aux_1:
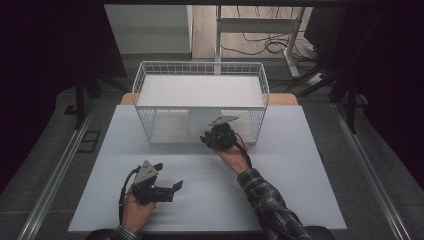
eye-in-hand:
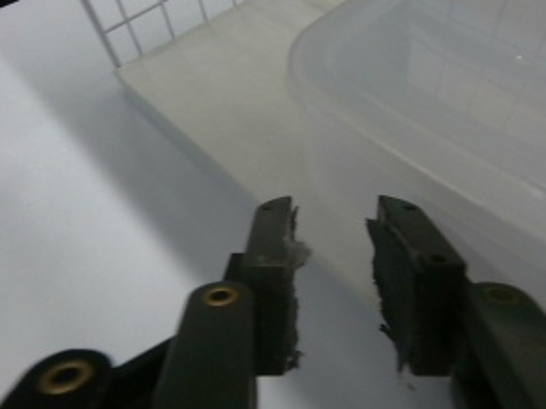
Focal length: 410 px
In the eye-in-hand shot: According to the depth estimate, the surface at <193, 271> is 7.1 in from the camera.
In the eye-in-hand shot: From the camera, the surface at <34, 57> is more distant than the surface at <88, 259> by 4.0 in.
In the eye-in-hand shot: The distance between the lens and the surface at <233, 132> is 8.1 in.
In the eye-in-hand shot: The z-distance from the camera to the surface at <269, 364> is 3.1 in.
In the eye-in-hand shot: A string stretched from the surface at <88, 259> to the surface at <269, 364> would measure 5.5 in.
